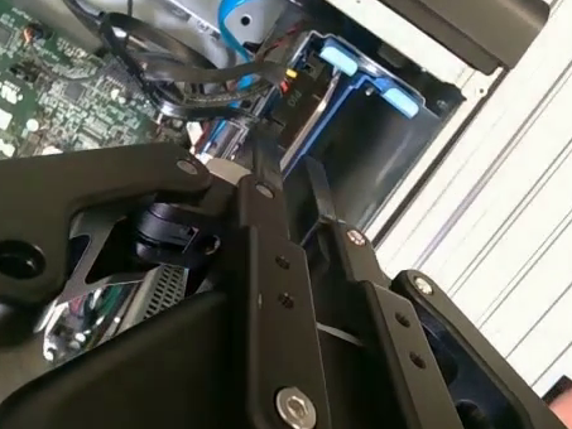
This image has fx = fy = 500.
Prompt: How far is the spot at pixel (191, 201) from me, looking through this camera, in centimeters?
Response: 11.0

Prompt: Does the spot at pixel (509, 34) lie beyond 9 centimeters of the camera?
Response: yep

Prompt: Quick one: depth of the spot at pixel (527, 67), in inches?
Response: 14.1

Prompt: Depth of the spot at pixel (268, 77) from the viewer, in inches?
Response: 7.7

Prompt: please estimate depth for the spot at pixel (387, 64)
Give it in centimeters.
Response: 21.2

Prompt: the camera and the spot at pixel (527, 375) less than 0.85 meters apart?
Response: yep

